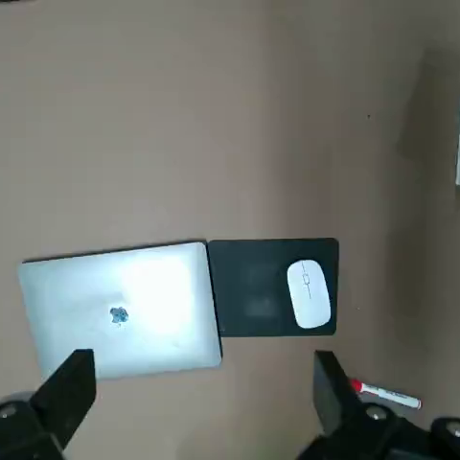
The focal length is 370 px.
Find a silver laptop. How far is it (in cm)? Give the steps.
Pixel: (139, 306)
Endpoints: (30, 324), (213, 303)
Size in pixels = √((213 - 30)² + (324 - 303)²) = 184 px
Actual size ≈ 30.3 cm
Depth = focal length × actual size / size in pixels = 370 × 30.3 / 184 = 60.9 cm
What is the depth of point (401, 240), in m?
0.588
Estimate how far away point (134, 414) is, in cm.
64.4
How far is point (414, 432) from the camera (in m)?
0.096
